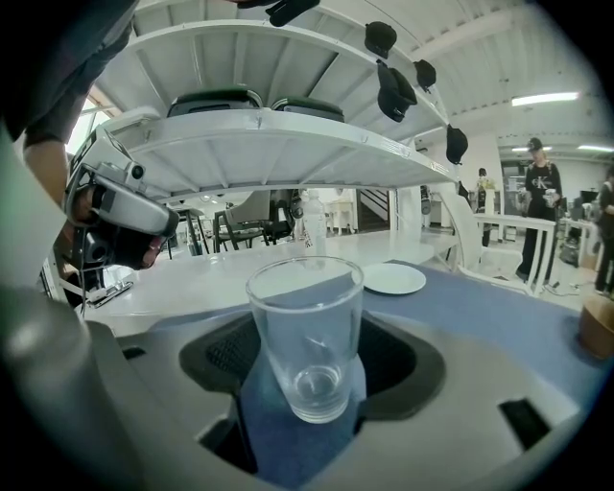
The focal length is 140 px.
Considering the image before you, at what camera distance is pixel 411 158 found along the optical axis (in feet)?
1.337

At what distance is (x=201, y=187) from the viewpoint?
656mm

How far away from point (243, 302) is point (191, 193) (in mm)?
708

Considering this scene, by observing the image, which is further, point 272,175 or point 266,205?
point 266,205

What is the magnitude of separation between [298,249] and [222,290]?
0.432 m

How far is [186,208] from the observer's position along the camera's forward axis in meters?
1.113

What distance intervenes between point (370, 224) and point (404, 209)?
2909mm

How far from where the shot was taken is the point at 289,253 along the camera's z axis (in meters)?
0.648

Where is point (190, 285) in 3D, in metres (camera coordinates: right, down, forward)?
(-0.337, 0.127, 0.341)

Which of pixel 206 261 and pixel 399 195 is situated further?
pixel 399 195

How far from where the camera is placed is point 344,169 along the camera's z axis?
64.6 cm

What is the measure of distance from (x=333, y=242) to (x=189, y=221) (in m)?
1.334

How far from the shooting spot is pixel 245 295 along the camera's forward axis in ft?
0.951

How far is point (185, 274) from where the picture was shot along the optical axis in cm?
42.4

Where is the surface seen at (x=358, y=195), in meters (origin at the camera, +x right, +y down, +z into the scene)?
(1.280, -1.166, 3.433)

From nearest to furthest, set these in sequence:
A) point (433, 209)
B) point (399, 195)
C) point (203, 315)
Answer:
point (203, 315)
point (399, 195)
point (433, 209)

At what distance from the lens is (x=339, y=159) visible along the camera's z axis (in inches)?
19.03
